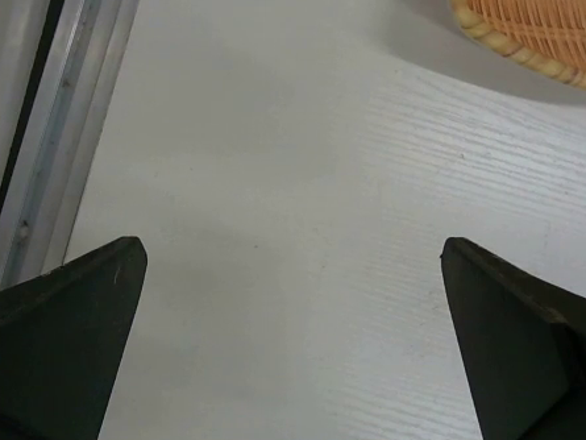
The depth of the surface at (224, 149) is 252 mm.
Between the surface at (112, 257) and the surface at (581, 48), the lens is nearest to the surface at (112, 257).
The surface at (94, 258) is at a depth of 127 mm.
